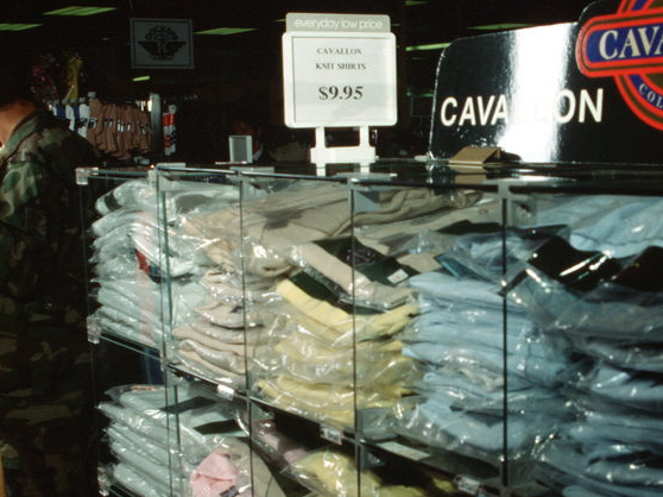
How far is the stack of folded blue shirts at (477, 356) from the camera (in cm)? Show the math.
Edge pixels: (484, 280), (485, 460)
Real size: about 28.7 cm
Size in pixels = sqrt((485 - 484)^2 + (460 - 280)^2) = 180 px
Focal length: about 930 px
Depth = focal length * real size / size in pixels = 930 * 28.7 / 180 = 148.3 cm
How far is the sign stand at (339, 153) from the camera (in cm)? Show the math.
Edge pixels: (309, 151), (375, 151)
Real size: about 16.9 cm
Size in pixels = 375 - 309 = 66 px
Depth = focal length * real size / size in pixels = 930 * 16.9 / 66 = 238.1 cm
